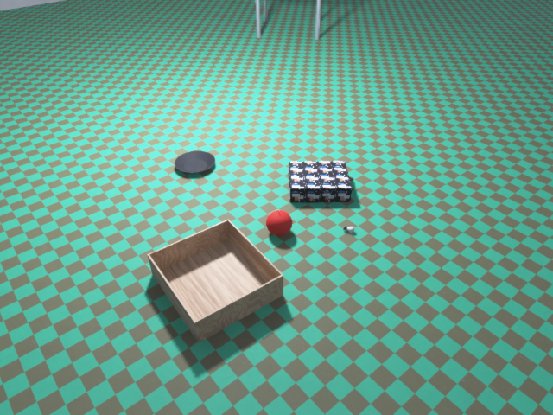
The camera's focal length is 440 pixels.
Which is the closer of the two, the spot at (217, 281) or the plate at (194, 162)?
the spot at (217, 281)
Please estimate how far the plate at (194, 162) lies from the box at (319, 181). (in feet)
1.7 ft
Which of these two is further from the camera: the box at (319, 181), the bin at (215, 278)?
the box
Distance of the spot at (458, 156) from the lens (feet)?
5.7 ft
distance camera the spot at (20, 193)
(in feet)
5.1 ft
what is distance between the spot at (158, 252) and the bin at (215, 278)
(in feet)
0.6 ft
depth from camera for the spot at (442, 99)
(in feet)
7.0 ft
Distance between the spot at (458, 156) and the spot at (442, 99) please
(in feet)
1.7 ft
